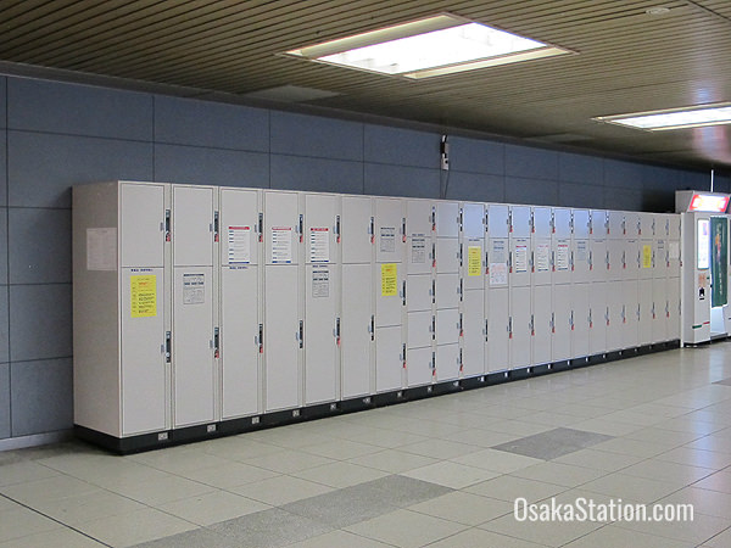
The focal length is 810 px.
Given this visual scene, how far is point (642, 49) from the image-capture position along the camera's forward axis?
6.26m

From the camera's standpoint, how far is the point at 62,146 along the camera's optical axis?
6852mm

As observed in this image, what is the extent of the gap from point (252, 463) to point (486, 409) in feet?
9.74

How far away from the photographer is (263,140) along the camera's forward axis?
829 centimetres

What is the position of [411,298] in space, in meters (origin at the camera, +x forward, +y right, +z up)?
(8.81, 0.50, -0.27)

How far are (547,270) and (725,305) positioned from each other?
5.67 m

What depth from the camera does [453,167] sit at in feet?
34.2

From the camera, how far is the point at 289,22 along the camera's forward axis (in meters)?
5.46

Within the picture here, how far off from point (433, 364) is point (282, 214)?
2687mm

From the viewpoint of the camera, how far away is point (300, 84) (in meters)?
7.53

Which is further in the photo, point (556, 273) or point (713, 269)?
point (713, 269)

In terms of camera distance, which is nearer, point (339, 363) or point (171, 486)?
point (171, 486)

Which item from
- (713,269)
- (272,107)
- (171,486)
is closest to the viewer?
(171,486)

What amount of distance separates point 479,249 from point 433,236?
0.88 metres

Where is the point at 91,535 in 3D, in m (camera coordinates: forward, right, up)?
(4.68, -1.58, -1.51)

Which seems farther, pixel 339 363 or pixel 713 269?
pixel 713 269

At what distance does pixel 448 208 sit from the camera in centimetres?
927

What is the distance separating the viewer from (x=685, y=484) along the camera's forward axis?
562 centimetres

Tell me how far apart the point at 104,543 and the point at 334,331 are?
3739mm

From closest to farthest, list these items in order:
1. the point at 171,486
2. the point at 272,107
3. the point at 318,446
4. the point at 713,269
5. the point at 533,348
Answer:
the point at 171,486
the point at 318,446
the point at 272,107
the point at 533,348
the point at 713,269

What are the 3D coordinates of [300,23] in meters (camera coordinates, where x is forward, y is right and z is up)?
(5.49, -0.44, 1.69)

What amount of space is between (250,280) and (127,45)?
228cm

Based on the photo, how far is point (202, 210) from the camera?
6.87 meters
